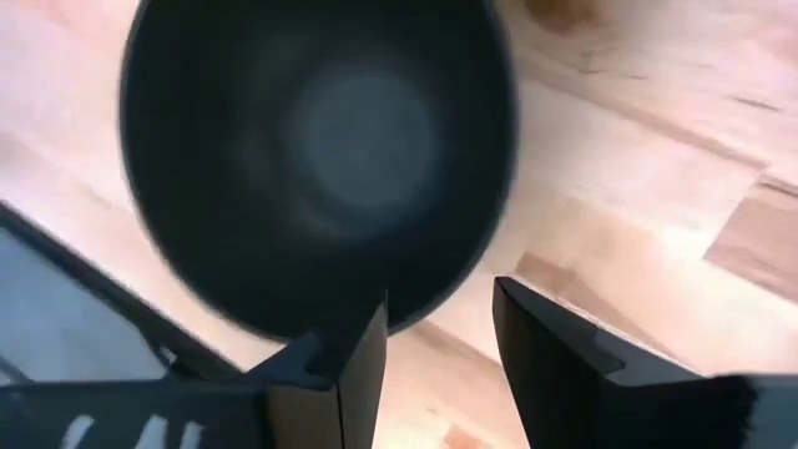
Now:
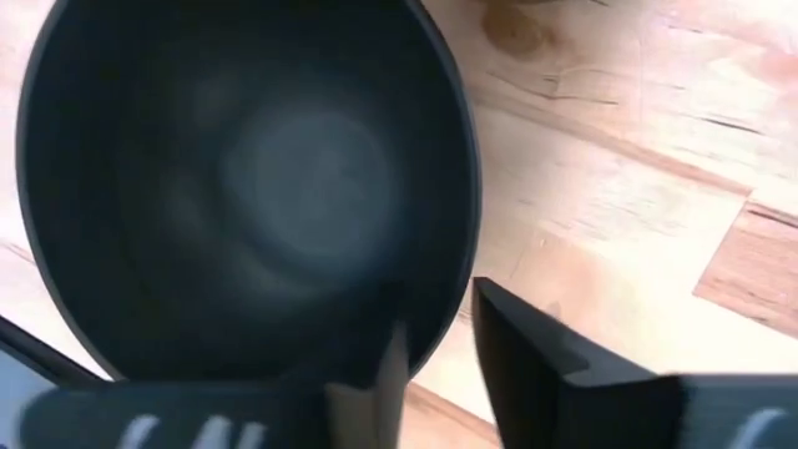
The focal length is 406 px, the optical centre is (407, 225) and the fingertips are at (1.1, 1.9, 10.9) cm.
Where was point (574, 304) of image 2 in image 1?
[592, 262]
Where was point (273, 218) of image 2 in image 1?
[320, 169]
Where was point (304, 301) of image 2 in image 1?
[344, 244]
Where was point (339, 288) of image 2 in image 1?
[375, 234]
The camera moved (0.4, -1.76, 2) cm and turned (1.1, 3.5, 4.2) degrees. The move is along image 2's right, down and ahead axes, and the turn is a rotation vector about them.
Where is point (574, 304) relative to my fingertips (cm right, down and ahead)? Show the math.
Match in image 1: (592, 262)
Lens distortion: small
Corrected for the turn = (592, 262) rotated by (-1.1, -3.5, -4.2) degrees = (566, 256)
Disparity in y = 256 - 304 = -48 px
Pixels from centre = 256 - 225 = 31 px
Depth = (focal length · move down - pixels from centre · move ahead) / disparity = (406 · (-1.76) - 31 · 2) / (-48) = (-714.56 - 62) / (-48) = -776.56 / (-48) = 16.2 cm
Right of the camera = (x - centre x) · depth / focal length = (574 - 407) · 16.2 / 406 = 6.7 cm
Down from the camera = (y - centre y) · depth / focal length = (304 - 225) · 16.2 / 406 = 3.2 cm
Offset = (right, down, depth) - fingertips = (6.7, 3.2, 16.2) - (1.1, 1.9, 10.9) = (5.6, 1.3, 5.3) cm
Is that point where the fingertips would close? no
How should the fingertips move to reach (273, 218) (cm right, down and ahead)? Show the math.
Match in image 1: (320, 169)
Lens distortion: small
Corrected for the turn = (320, 169) rotated by (-1.1, -3.5, -4.2) degrees = (290, 184)
Disparity in y = 184 - 218 = -34 px
Pixels from centre = 184 - 225 = -41 px
Depth = (focal length · move down - pixels from centre · move ahead) / disparity = (406 · (-1.76) - (-41) · 2) / (-34) = (-714.56 - (-82)) / (-34) = -632.56 / (-34) = 18.6 cm
Right of the camera = (x - centre x) · depth / focal length = (273 - 407) · 18.6 / 406 = -6.1 cm
Down from the camera = (y - centre y) · depth / focal length = (218 - 225) · 18.6 / 406 = -0.3 cm
Offset = (right, down, depth) - fingertips = (-6.1, -0.3, 18.6) - (1.1, 1.9, 10.9) = (-7.2, -2.2, 7.7) cm
Is that point where the fingertips would close? no
